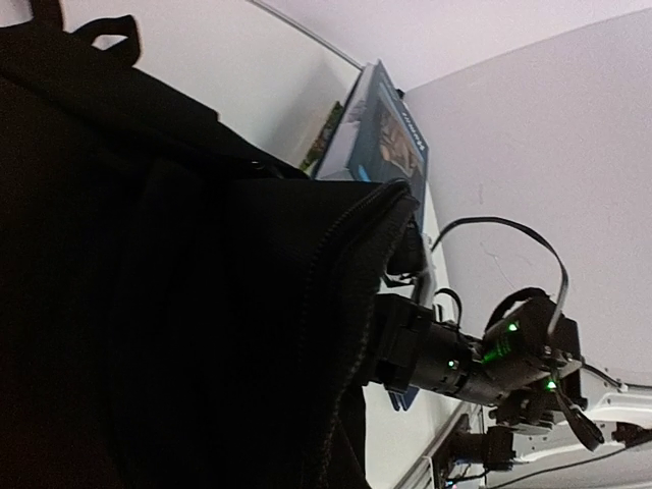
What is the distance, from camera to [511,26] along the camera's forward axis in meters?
0.555

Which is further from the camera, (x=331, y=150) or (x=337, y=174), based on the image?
(x=331, y=150)

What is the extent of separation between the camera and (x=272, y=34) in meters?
0.421

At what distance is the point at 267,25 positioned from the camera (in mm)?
415

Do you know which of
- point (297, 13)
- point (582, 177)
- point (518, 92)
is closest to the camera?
point (297, 13)

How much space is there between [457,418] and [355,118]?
1.987ft

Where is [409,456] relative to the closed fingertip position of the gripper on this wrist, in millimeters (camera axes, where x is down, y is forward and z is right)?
(286, 357, 141)

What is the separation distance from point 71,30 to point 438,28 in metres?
0.621

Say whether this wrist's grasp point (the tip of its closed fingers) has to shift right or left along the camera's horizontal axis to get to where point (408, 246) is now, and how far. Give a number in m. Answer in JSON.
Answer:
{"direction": "right", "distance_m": 0.073}

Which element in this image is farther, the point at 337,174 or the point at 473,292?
the point at 473,292

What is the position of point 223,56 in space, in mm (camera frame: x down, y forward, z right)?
(-200, 338, -104)

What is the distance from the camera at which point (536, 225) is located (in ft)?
2.082

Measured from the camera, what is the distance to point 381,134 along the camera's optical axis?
0.373 metres

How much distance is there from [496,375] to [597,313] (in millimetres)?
554

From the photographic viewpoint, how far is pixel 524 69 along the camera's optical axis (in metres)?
0.629

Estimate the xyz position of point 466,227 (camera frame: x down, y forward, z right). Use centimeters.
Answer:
(-2.3, 73.3, 33.5)

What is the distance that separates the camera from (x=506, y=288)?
0.674m

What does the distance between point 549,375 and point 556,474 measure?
71.4cm

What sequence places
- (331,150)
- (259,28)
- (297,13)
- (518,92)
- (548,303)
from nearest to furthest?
(548,303), (331,150), (259,28), (297,13), (518,92)

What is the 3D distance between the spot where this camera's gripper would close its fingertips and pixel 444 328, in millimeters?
192

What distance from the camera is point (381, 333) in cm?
22.3

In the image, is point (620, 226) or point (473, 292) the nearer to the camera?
point (620, 226)

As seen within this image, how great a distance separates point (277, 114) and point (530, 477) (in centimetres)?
95.0

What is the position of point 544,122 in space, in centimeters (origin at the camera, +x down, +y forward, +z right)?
(-24.9, 61.2, 49.1)

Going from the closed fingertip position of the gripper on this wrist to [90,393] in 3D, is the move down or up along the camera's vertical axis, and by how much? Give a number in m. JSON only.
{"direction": "down", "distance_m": 0.042}

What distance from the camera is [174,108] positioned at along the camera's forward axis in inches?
8.89

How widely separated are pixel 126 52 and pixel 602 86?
0.837m
